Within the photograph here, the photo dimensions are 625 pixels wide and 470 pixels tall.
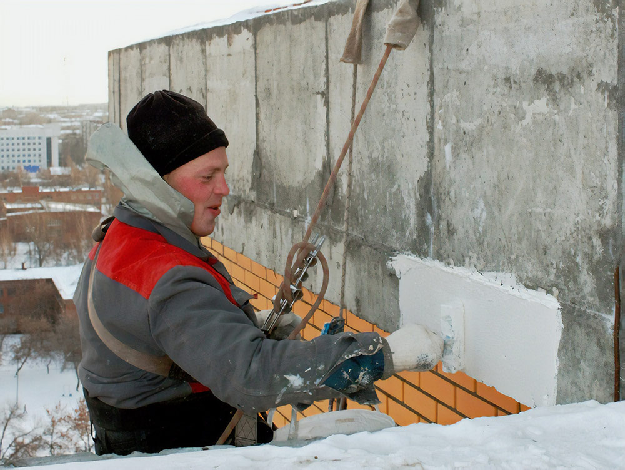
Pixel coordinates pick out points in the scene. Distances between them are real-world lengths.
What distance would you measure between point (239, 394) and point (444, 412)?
109 centimetres

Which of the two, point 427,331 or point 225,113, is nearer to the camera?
point 427,331

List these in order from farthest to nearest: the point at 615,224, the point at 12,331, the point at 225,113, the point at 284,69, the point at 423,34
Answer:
the point at 12,331
the point at 225,113
the point at 284,69
the point at 423,34
the point at 615,224

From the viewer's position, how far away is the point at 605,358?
1602 millimetres

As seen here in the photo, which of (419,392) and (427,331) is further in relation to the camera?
(419,392)

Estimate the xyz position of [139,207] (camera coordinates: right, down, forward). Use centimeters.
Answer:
(-60, -9, 208)

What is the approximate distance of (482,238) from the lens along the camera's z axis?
203cm

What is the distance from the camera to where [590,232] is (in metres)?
1.62

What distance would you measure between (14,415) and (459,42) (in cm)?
4453

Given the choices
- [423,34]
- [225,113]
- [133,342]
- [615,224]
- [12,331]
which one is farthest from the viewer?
[12,331]

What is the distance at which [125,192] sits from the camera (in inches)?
81.7

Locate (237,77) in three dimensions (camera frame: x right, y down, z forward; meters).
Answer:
(-0.52, -1.09, 4.16)

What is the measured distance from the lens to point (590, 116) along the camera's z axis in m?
1.58

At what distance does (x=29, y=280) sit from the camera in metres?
45.9

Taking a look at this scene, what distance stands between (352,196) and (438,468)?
1750 millimetres

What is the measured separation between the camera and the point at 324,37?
9.83ft

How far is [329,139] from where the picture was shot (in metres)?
3.03

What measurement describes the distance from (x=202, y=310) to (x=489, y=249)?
96 cm

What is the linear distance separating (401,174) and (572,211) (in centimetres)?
88

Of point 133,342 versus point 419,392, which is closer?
point 133,342

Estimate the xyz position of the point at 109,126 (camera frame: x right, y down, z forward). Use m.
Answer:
(-0.71, -0.38, 2.11)

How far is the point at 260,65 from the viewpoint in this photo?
380 centimetres

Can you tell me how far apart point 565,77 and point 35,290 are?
48357 mm
